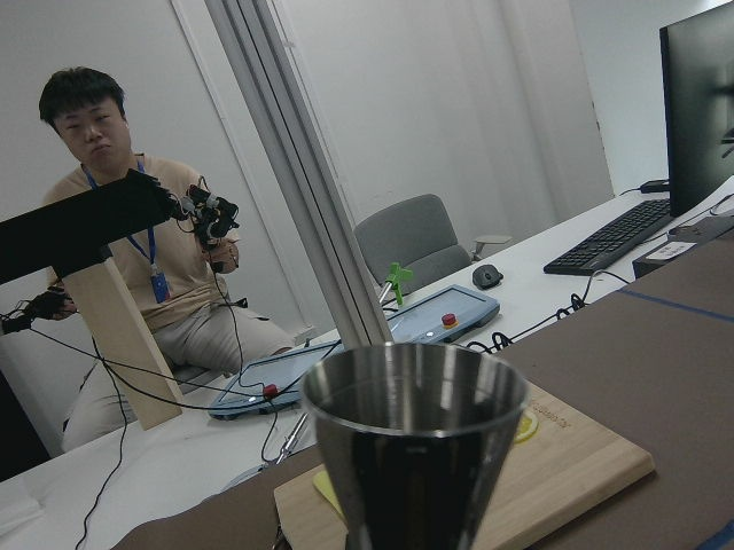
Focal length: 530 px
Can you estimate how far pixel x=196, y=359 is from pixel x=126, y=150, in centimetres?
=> 63.8 centimetres
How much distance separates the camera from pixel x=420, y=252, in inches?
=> 86.7 inches
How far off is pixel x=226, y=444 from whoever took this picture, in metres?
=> 1.033 metres
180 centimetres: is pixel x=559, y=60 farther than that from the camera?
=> yes
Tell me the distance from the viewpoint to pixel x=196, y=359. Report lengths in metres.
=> 1.583 metres
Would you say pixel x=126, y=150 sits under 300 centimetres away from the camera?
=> yes
